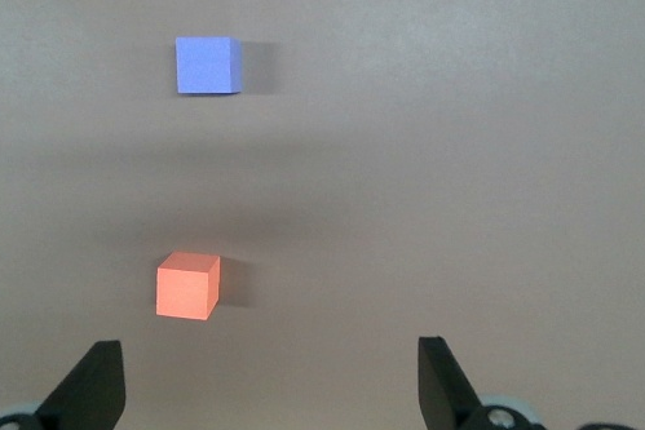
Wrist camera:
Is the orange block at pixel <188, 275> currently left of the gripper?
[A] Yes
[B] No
A
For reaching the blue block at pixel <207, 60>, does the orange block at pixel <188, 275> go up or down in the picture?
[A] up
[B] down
A
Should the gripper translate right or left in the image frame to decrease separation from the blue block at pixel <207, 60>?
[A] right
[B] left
B
